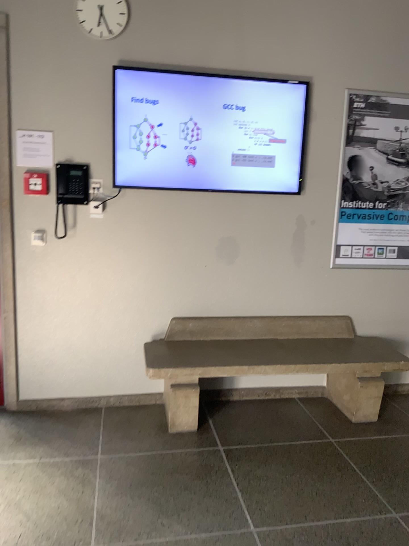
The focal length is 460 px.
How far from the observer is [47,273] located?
2963 mm

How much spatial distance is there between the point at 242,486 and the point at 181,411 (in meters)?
0.63

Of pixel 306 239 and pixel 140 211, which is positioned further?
pixel 306 239

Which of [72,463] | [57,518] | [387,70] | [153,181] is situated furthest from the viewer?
[387,70]

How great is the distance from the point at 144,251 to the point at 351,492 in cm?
185

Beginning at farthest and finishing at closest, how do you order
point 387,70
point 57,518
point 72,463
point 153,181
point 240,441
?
point 387,70, point 153,181, point 240,441, point 72,463, point 57,518

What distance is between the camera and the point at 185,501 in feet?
7.17

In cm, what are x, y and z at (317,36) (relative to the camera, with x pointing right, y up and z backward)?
(74, 155, -303)

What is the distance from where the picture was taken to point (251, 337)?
124 inches

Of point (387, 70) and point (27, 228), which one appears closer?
point (27, 228)

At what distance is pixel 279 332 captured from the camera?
3.19 meters

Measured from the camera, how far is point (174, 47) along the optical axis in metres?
2.88

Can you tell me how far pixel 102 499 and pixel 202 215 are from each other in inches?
70.2

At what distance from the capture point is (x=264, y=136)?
9.91 ft

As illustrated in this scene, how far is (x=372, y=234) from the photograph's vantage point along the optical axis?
333cm

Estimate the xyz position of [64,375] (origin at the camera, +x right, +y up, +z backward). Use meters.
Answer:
(-0.95, -0.70, -3.09)

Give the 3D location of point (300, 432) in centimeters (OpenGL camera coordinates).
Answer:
(59, -101, -286)

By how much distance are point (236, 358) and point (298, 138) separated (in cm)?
152

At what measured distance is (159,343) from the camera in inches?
117

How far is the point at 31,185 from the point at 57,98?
56 centimetres

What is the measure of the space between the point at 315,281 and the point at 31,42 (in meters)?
2.39

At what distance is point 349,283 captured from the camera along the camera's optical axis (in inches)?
132

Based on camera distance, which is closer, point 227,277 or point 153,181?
point 153,181
